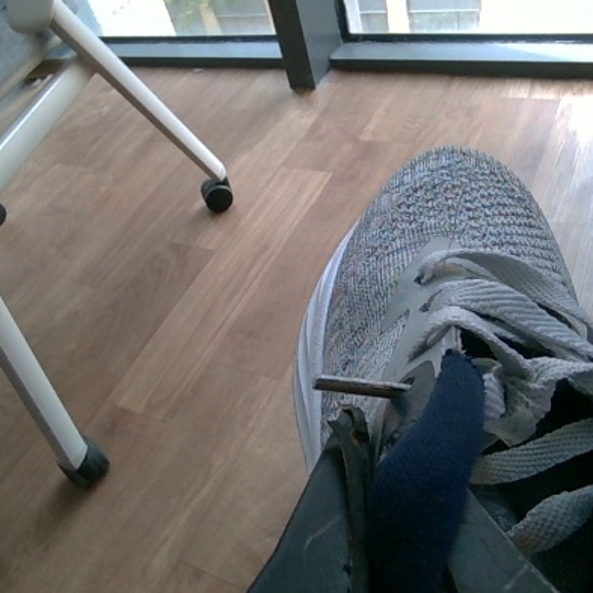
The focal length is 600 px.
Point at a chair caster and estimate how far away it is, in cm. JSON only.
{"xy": [95, 462], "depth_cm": 71.6}
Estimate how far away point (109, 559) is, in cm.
66.3
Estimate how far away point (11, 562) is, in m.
0.69
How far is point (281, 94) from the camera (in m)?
1.32
